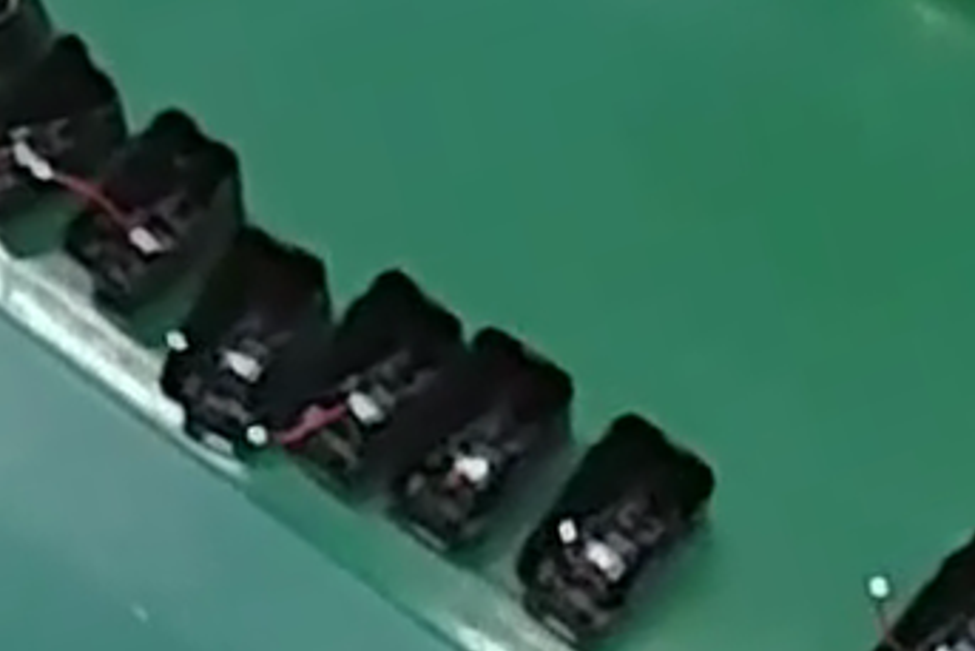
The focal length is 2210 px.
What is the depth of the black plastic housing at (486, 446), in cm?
76.6
